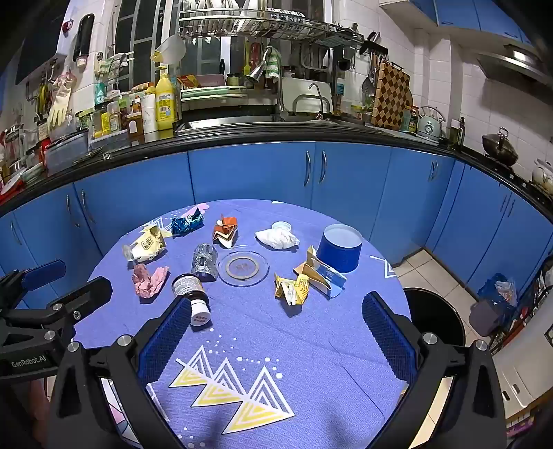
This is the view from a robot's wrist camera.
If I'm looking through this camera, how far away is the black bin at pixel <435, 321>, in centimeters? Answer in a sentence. The black bin at pixel <435, 321> has a depth from the camera of 37.1 centimeters.
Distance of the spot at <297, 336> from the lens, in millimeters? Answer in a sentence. From where the picture was taken, the spot at <297, 336> is about 249 millimeters away.
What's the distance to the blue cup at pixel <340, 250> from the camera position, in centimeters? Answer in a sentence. Relative to the camera, the blue cup at pixel <340, 250> sits at a depth of 32.9 centimeters.
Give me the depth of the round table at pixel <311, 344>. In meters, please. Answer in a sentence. The round table at pixel <311, 344> appears at a camera distance of 0.239 meters.
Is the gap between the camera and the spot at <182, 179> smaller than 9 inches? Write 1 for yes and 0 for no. 0
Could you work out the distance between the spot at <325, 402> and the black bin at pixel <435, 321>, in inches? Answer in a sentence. The segment joining the spot at <325, 402> and the black bin at pixel <435, 321> has a length of 15.0 inches.
